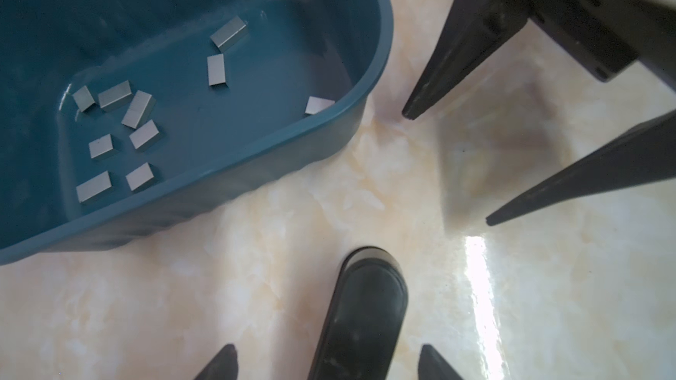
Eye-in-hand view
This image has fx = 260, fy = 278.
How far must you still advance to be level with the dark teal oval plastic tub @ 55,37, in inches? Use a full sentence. In the pointing direction, the distance still to close between the jaws and the dark teal oval plastic tub @ 55,37 is 6.0 in.
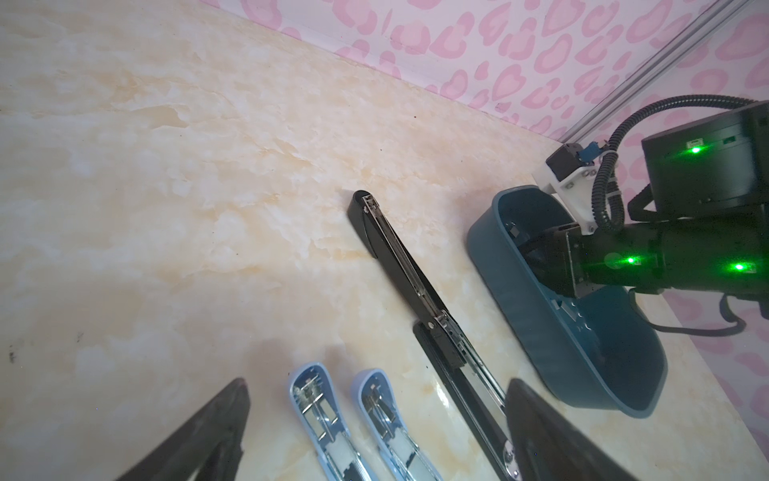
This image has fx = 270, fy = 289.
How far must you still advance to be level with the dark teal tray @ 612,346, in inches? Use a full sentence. In the pointing direction, the distance still to close between the jaws and the dark teal tray @ 612,346 is 7.2 in.
